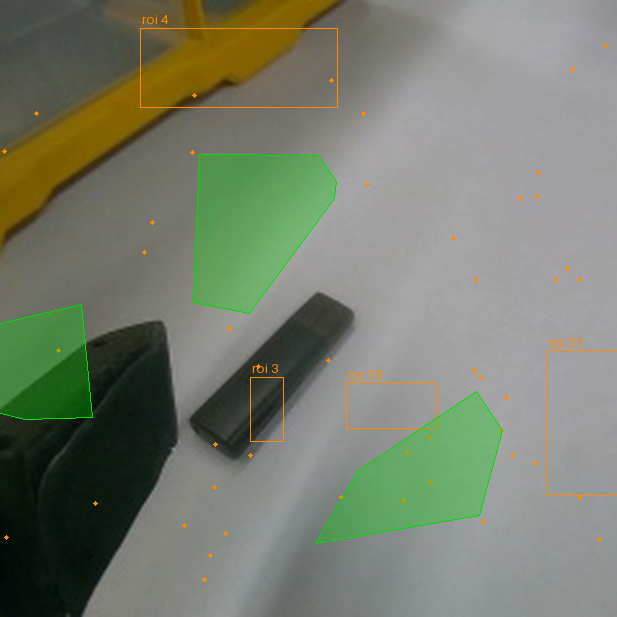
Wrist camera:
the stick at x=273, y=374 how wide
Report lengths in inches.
0.7

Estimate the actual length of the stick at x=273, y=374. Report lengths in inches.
2.5

